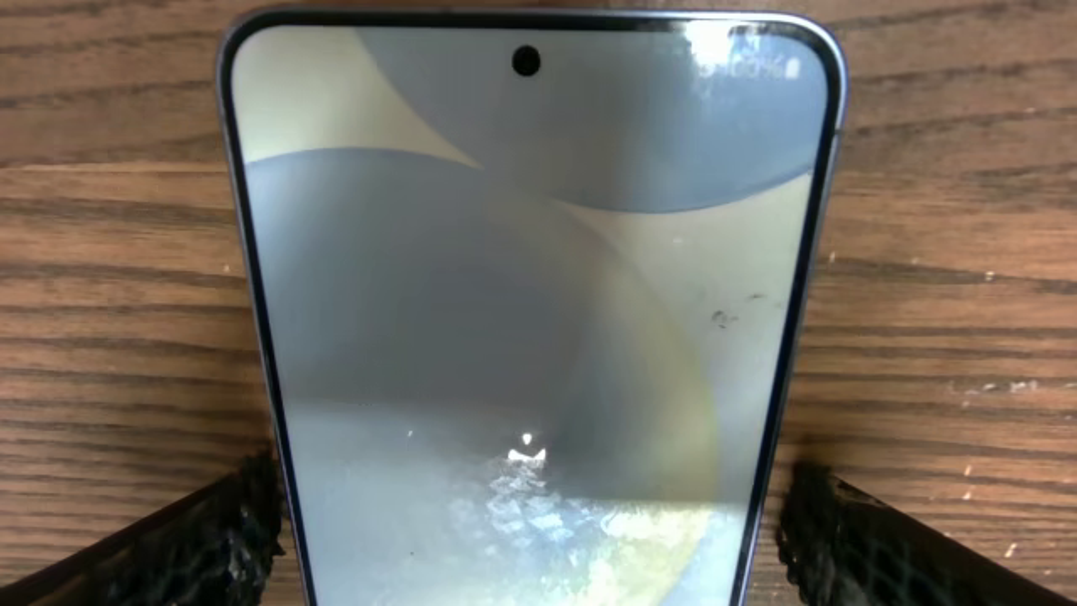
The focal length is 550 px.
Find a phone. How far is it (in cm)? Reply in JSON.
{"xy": [532, 177], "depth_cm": 7.0}
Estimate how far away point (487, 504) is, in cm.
8.8
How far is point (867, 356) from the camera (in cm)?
8.6
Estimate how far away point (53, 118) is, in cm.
7.6
